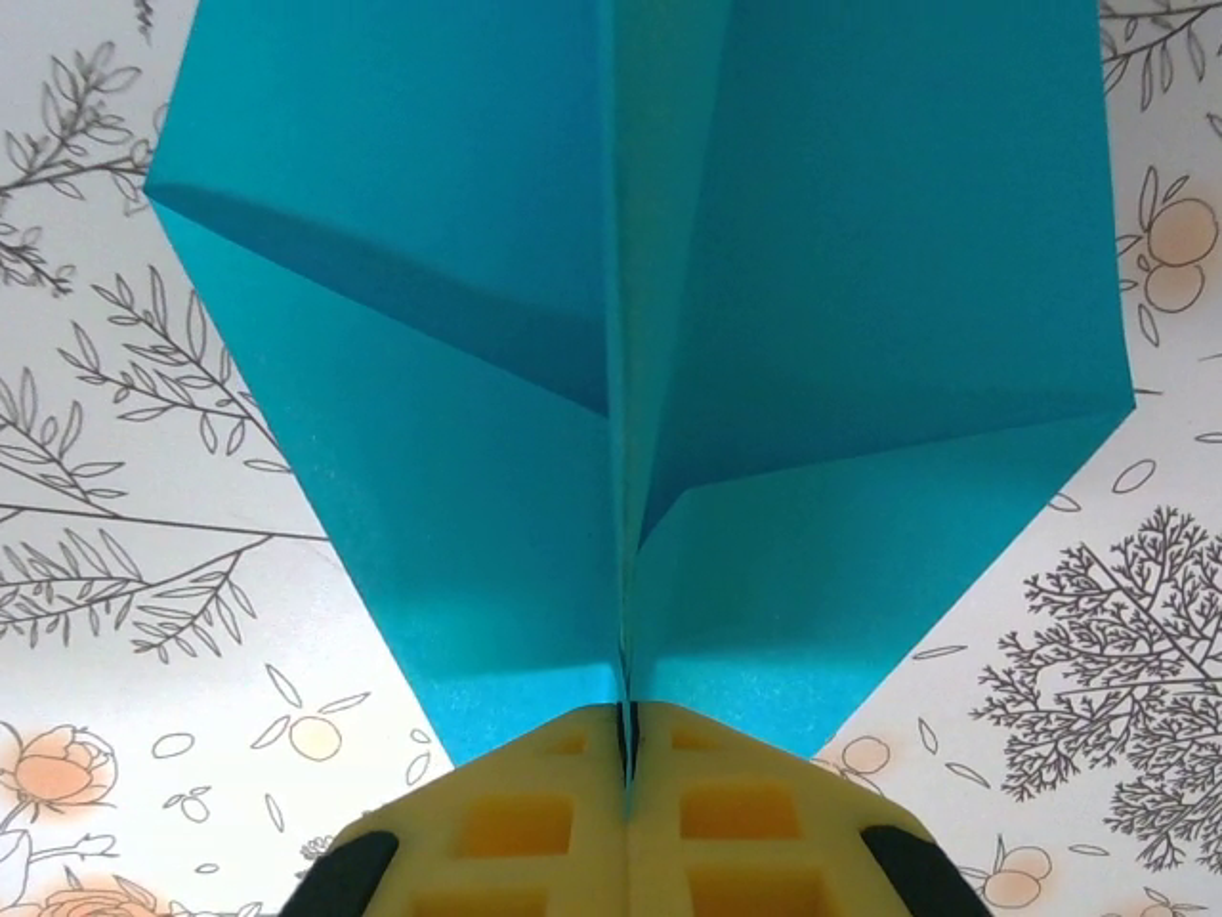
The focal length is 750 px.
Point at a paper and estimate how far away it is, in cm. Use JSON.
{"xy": [663, 371], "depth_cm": 9.8}
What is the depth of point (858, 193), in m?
0.094
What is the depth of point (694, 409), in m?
0.098
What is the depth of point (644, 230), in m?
0.094
